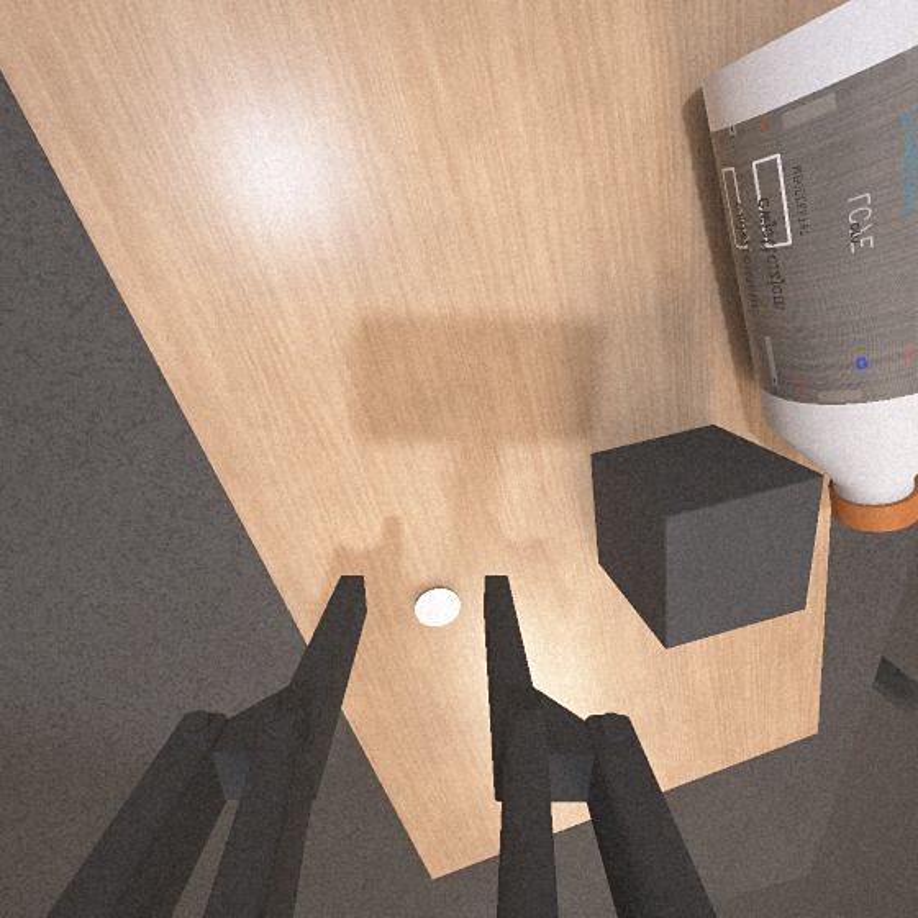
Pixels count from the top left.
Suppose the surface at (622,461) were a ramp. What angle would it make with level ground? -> Approximately 90°
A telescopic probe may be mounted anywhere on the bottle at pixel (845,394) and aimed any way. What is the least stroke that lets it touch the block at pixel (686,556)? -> Approximately 0.3 in
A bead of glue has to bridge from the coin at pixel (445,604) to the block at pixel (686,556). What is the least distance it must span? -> Approximately 2.8 in
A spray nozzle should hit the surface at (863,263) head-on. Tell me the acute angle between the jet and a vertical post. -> Approximately 39°
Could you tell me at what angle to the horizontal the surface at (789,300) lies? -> Approximately 74°
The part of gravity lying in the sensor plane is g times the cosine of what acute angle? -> Approximately 66°
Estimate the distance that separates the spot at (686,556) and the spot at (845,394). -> Approximately 2.9 in
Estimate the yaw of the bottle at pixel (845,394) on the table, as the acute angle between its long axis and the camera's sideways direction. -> Approximately 65°
